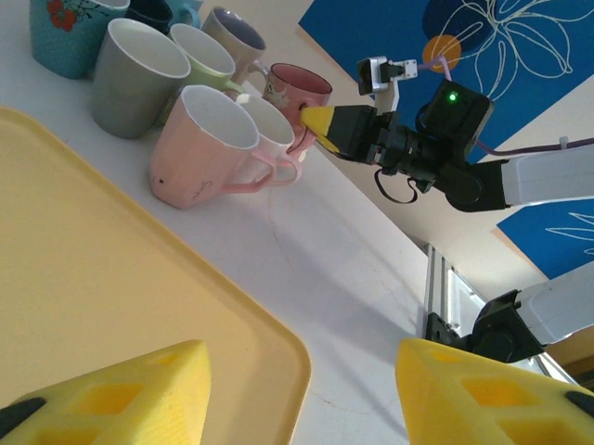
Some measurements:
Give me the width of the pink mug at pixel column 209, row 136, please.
That'd be about 11.4 centimetres.
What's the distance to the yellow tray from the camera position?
The yellow tray sits about 29.1 centimetres away.
